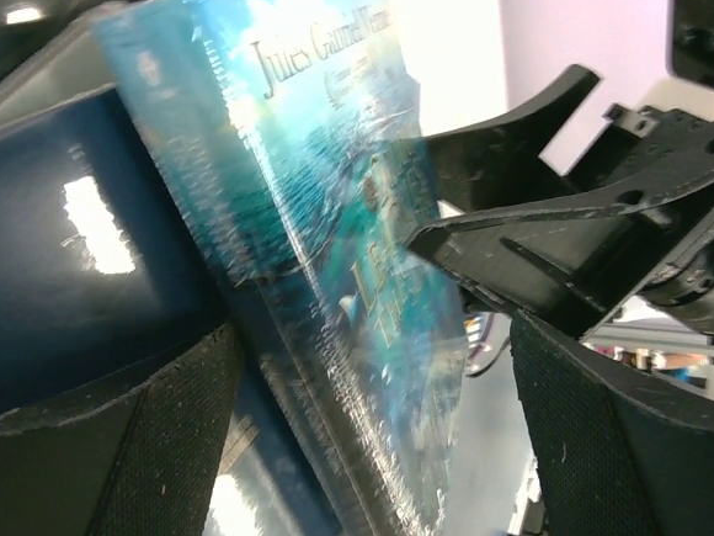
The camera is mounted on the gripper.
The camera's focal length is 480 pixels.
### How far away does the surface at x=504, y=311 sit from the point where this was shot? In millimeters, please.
190 mm

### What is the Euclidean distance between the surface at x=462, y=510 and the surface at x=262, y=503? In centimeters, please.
46.1 cm

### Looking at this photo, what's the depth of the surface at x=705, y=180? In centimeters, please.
15.5 cm

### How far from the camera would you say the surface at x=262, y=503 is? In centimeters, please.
16.4 cm

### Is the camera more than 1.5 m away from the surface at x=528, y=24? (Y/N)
N

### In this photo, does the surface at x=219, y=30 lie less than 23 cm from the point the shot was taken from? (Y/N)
Y

